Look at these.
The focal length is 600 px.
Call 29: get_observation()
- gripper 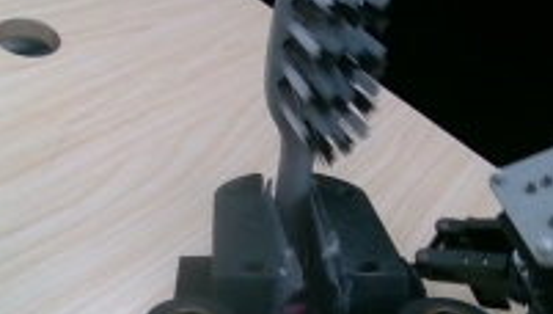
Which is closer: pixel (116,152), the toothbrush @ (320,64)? The toothbrush @ (320,64).
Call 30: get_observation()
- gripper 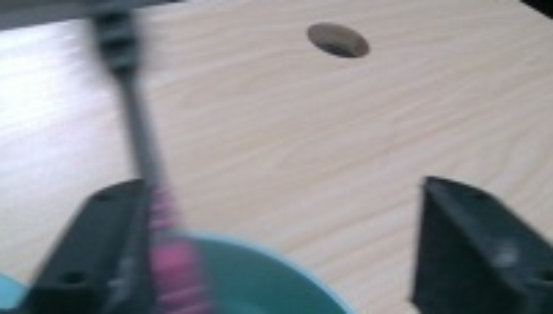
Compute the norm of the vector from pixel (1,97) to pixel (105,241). 0.275 m.
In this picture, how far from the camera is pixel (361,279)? 0.285 m.
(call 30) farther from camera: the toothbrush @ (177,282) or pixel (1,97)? Pixel (1,97).
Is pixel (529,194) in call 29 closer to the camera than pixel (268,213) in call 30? Yes.
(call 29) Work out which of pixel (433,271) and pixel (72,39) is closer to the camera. Pixel (433,271).
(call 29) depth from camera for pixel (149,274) 0.331 m.
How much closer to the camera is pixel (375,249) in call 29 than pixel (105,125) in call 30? 0.239 m.
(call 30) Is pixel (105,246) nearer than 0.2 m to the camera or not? Yes.
